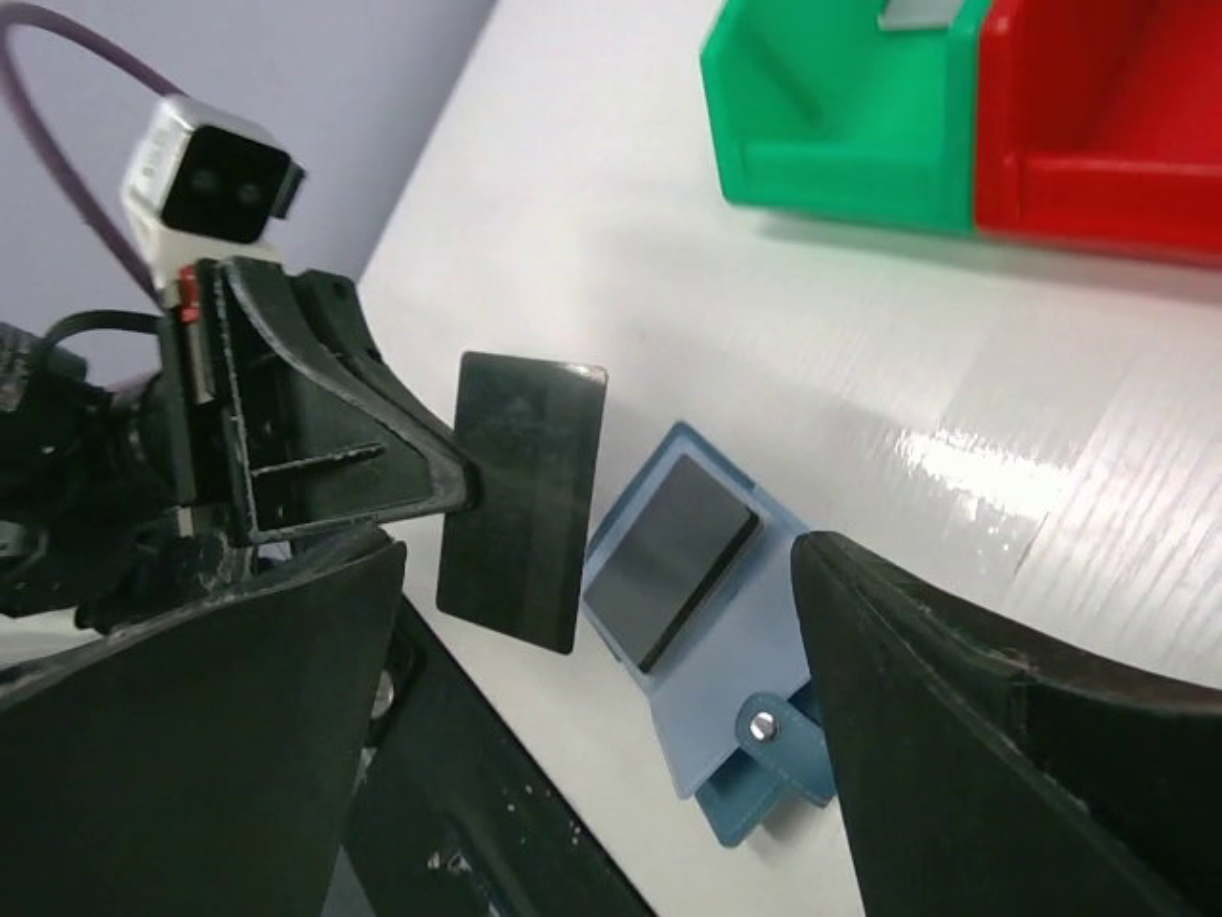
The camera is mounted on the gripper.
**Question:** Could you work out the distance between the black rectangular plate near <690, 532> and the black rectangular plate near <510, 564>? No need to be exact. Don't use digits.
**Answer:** Twelve centimetres

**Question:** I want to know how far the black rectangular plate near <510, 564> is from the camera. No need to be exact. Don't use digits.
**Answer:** Twenty-two centimetres

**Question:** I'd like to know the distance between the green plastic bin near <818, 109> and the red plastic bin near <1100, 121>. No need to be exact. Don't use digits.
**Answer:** Twelve centimetres

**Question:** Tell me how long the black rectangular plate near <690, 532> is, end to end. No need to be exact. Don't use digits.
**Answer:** Eight centimetres

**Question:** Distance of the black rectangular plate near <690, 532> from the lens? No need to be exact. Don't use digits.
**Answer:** Thirty-two centimetres

